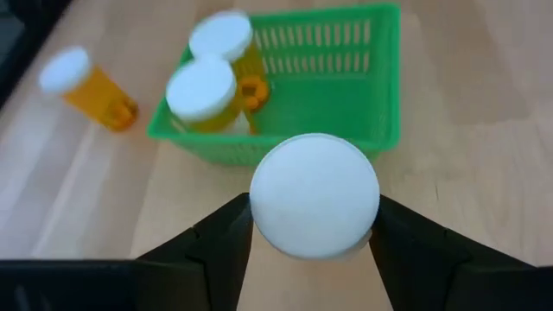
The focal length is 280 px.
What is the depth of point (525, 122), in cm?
18.1
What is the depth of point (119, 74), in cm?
31.4
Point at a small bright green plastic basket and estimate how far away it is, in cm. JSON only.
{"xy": [329, 48], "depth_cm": 21.8}
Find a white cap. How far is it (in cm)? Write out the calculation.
Location: (314, 188)
Endpoints: (250, 196), (378, 196)
Apparent span = 378 - 250 = 128 px
Real span ≈ 4.4 cm
Distance = focal length × real span / apparent span = 280 × 4.4 / 128 = 9.6 cm
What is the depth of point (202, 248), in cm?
6.4
